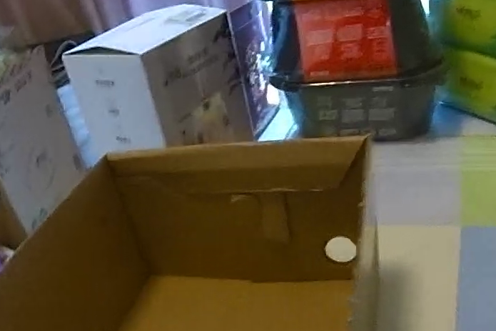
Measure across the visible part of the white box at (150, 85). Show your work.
Physical span ≈ 17.9 cm
Opposite edges: (77, 100), (238, 67)
Apparent span = sqrt((238 - 77)^2 + (100 - 67)^2) = 164 px
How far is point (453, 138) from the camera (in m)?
0.563
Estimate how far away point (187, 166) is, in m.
0.401
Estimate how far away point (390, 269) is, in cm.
42.4
